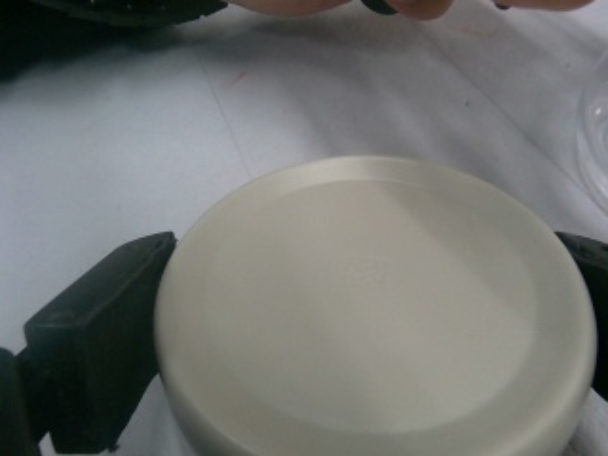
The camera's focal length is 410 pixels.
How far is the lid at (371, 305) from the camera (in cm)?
6.9
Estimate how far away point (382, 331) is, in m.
0.07
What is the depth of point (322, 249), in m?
0.08
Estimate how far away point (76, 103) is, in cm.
16.6
